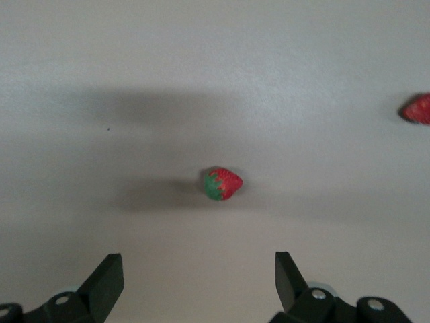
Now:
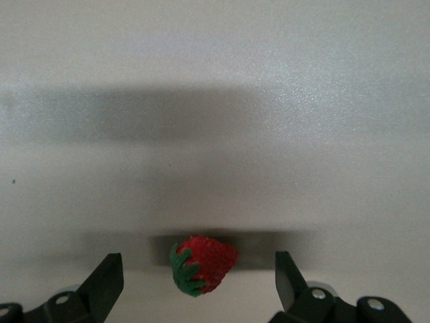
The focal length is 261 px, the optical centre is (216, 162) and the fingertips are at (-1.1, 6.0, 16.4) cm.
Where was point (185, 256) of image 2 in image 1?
[214, 177]
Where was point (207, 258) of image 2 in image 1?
[227, 180]
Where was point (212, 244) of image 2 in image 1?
[229, 174]
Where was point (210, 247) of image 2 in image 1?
[228, 175]
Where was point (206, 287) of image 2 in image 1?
[225, 195]
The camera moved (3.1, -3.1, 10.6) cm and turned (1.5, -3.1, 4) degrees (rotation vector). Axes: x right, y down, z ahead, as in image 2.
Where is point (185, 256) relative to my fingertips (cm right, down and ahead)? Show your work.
Same point in image 1: (214, 177)
Lens distortion: small
With the camera's turn undone = (214, 177) rotated by (-1.5, 3.1, -4) degrees = (229, 183)
Disparity in y = 183 − 256 = -73 px
Pixels from centre = 183 − 162 = 21 px
Depth = (focal length × move down − pixels from centre × move ahead) ÷ disparity = (261 × (-3.1) − 21 × 10.6) ÷ (-73) = (-809.1 − 222.6) ÷ (-73) = -1031.7 ÷ (-73) = 14.1 cm
Right of the camera = (x − centre x) × depth ÷ focal length = (185 − 216) × 14.1 ÷ 261 = -1.7 cm
Down from the camera = (y − centre y) × depth ÷ focal length = (256 − 162) × 14.1 ÷ 261 = 5.1 cm
From the fingertips = (right, down, depth) − fingertips = (-1.7, 5.1, 14.1) − (-1.1, 6.0, 16.4) = (-0.6, -0.9, -2.3) cm
If I closed now, would that point be between the fingertips? maybe
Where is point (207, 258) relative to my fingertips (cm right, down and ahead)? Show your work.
Same point in image 1: (227, 180)
Lens distortion: small
With the camera's turn undone = (227, 180) rotated by (-1.5, 3.1, -4) degrees = (243, 186)
Disparity in y = 186 − 258 = -72 px
Pixels from centre = 186 − 162 = 24 px
Depth = (focal length × move down − pixels from centre × move ahead) ÷ disparity = (261 × (-3.1) − 24 × 10.6) ÷ (-72) = (-809.1 − 254.4) ÷ (-72) = -1063.5 ÷ (-72) = 14.8 cm
Right of the camera = (x − centre x) × depth ÷ focal length = (207 − 216) × 14.8 ÷ 261 = -0.5 cm
Down from the camera = (y − centre y) × depth ÷ focal length = (258 − 162) × 14.8 ÷ 261 = 5.4 cm
From the fingertips = (right, down, depth) − fingertips = (-0.5, 5.4, 14.8) − (-1.1, 6.0, 16.4) = (0.6, -0.6, -1.6) cm
If I closed now, would that point be between the fingertips? yes
